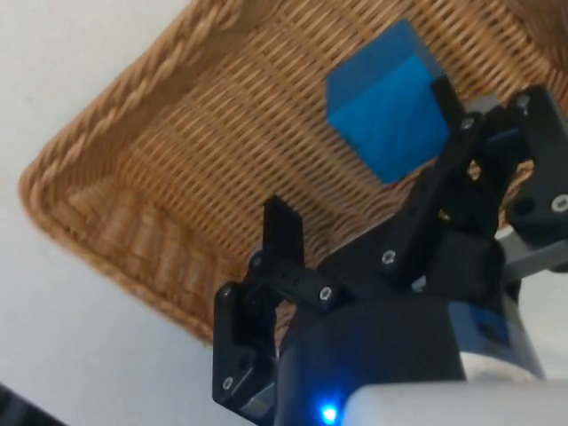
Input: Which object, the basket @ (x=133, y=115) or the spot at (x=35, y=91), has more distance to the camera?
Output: The spot at (x=35, y=91).
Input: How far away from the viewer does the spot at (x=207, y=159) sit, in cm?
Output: ~33.7 centimetres.
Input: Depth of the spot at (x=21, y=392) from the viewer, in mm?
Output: ~552 millimetres.
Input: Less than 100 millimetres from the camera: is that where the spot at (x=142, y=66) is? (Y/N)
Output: N.
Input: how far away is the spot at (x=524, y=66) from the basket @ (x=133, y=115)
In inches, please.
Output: ~8.2 inches.
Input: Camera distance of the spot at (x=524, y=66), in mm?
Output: ~291 millimetres.
